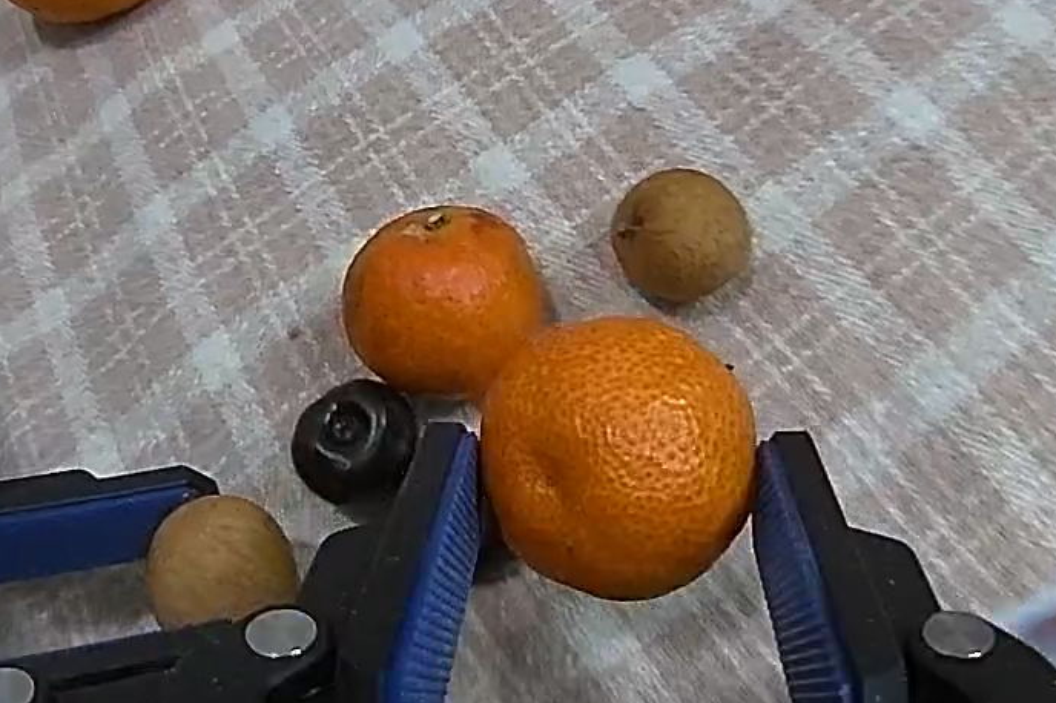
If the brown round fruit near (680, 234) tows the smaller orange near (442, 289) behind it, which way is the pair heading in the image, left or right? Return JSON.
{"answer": "right"}
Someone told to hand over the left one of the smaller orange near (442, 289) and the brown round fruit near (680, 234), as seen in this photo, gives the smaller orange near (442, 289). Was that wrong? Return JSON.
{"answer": "no"}
